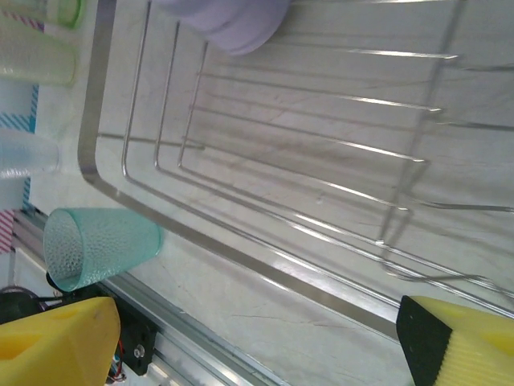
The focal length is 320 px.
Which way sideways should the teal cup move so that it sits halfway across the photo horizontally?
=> Right.
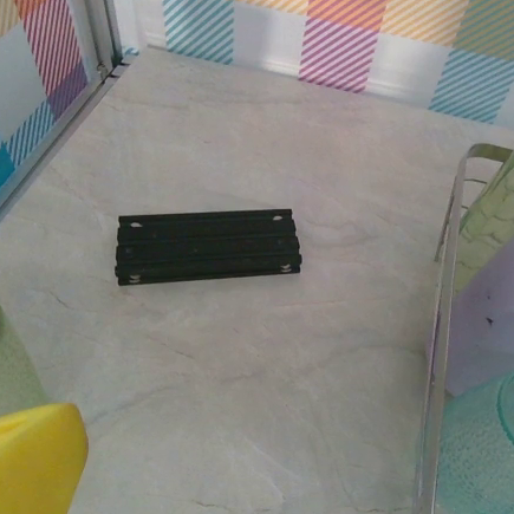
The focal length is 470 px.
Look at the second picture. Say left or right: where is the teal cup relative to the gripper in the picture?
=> Right.
